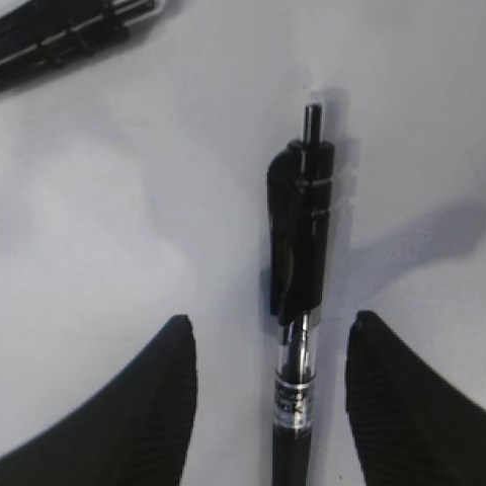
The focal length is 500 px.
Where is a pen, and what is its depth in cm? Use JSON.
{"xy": [301, 172], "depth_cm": 11.6}
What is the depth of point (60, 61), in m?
0.113
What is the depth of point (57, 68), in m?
0.116
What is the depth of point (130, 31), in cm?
11.6
